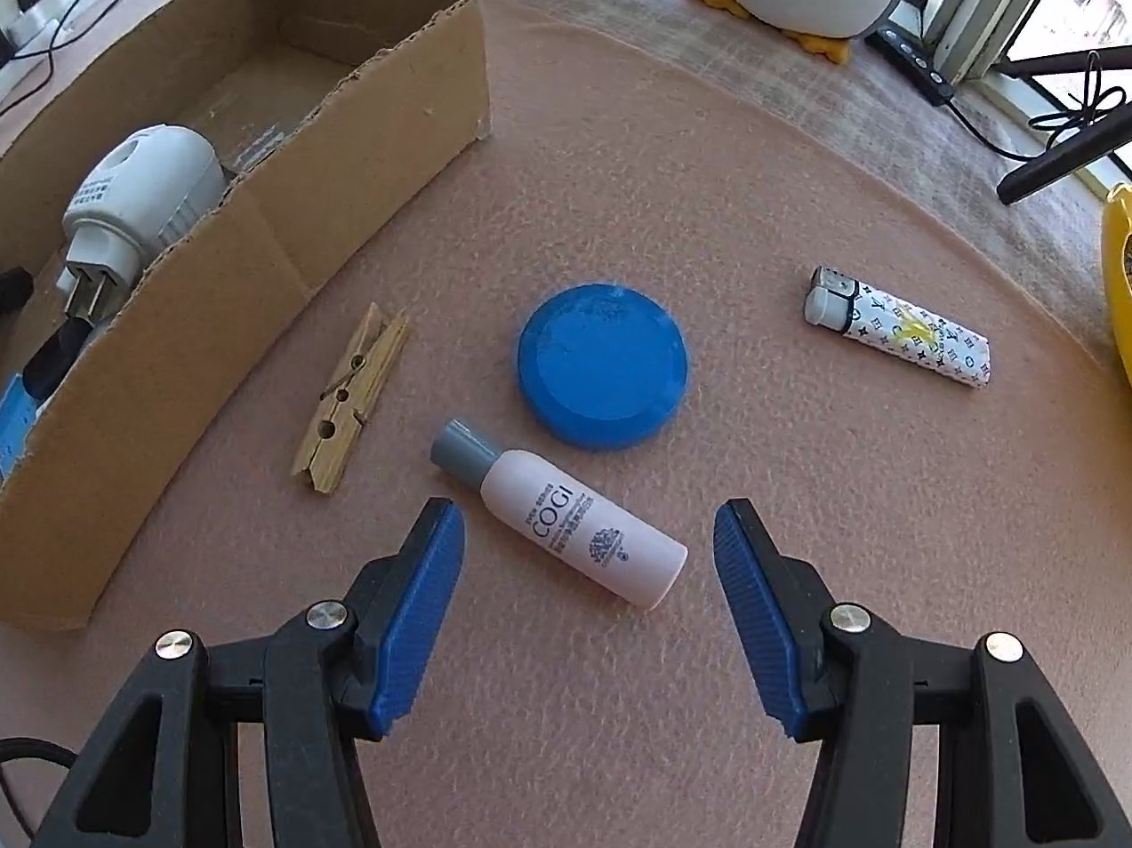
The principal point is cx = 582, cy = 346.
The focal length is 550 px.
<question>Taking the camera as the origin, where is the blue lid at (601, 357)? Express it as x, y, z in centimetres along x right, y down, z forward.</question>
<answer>(0.4, -0.3, 15.6)</answer>
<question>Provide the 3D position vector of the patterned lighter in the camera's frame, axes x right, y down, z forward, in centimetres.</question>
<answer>(8.9, -2.2, 17.6)</answer>
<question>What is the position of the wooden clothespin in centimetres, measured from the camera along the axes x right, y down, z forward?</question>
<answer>(-6.6, 0.3, 15.0)</answer>
